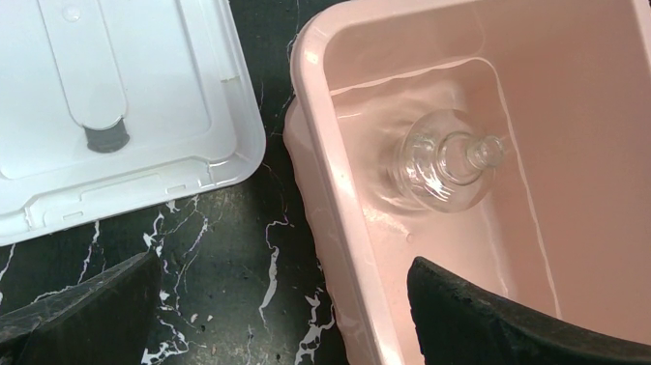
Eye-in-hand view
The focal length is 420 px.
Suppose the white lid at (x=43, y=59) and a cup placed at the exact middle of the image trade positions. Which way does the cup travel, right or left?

left

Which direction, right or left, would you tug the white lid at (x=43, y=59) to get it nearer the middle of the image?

right

